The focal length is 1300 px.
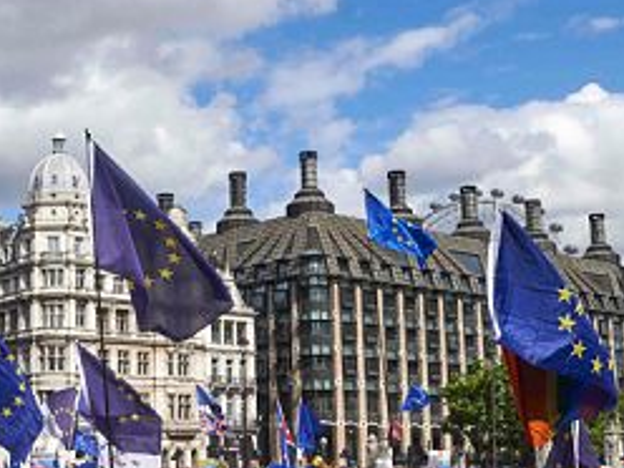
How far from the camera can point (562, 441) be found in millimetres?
14064

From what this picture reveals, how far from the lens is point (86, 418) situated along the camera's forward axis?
34970 mm

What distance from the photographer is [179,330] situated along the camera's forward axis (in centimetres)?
1371

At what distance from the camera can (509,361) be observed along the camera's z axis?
1387 cm

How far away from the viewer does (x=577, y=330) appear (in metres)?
13.9

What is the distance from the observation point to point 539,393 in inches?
545

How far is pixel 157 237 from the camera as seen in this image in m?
13.9
